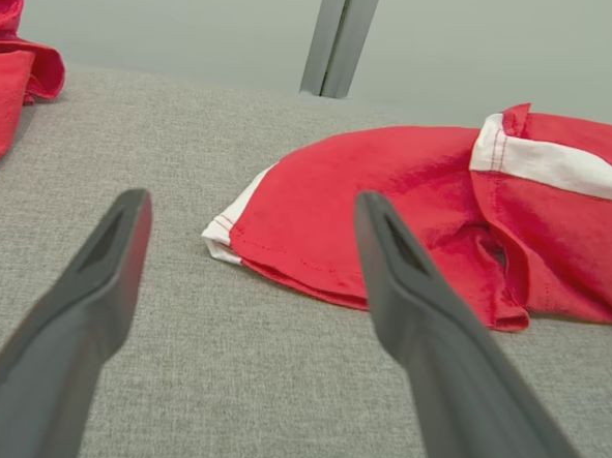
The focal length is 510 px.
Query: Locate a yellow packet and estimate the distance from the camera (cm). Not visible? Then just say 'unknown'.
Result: unknown
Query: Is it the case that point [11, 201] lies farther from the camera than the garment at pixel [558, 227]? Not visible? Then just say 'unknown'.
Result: no
